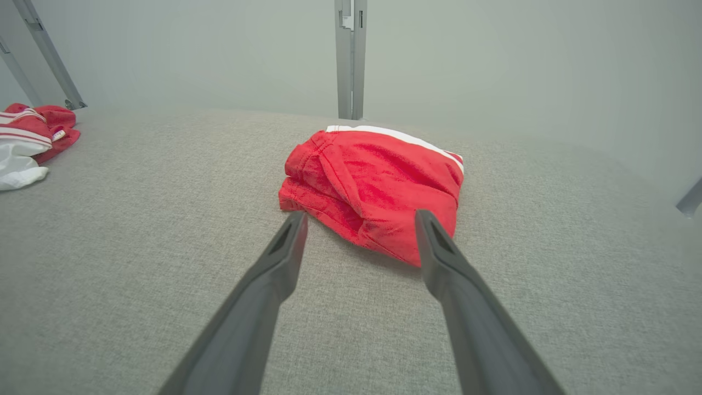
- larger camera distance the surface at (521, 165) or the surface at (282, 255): The surface at (521, 165)
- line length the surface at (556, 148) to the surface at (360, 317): 38.0 cm
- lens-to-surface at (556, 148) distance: 38.0 cm
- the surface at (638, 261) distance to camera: 22.7 cm
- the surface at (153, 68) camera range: 77.1 cm
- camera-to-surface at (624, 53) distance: 49.6 cm
